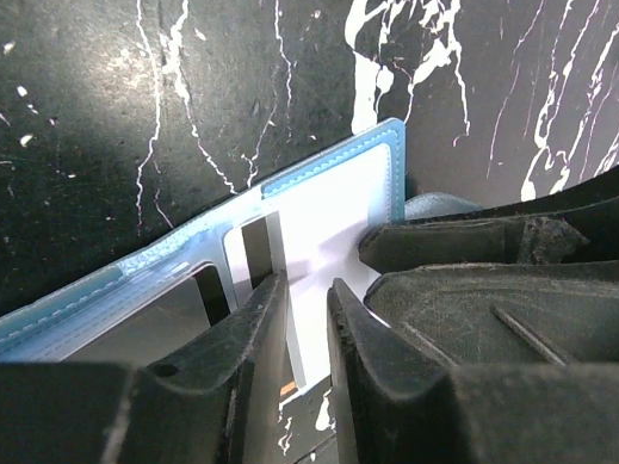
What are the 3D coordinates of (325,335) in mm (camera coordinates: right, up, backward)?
(6, -40, -182)

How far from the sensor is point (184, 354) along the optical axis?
84mm

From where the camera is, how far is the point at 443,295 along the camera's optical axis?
0.432 ft

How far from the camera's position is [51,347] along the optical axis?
10.2 centimetres

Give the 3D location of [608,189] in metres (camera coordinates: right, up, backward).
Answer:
(0.103, 0.015, -0.160)

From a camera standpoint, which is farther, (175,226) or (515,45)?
(515,45)

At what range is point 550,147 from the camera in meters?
0.258

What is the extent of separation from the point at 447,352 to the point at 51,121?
117mm

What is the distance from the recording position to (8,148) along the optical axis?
0.087 metres

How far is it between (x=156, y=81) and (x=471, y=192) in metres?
0.164

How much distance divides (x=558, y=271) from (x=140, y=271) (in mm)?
110

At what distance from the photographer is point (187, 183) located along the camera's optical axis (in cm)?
11.6

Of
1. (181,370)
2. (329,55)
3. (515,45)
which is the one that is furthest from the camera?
(515,45)

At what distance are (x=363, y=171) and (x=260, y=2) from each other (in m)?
0.064

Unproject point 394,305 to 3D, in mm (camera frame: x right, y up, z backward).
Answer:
(24, -21, -135)

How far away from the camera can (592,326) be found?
13.1 centimetres

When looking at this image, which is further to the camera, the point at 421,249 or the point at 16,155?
the point at 421,249

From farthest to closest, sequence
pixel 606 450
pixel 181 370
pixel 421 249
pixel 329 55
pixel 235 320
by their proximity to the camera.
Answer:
1. pixel 421 249
2. pixel 329 55
3. pixel 235 320
4. pixel 181 370
5. pixel 606 450

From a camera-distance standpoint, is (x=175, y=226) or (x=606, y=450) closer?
(x=606, y=450)

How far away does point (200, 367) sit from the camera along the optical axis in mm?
76

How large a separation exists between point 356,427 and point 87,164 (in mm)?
74

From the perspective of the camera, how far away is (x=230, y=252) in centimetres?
13.0

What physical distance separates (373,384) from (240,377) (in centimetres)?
2.2
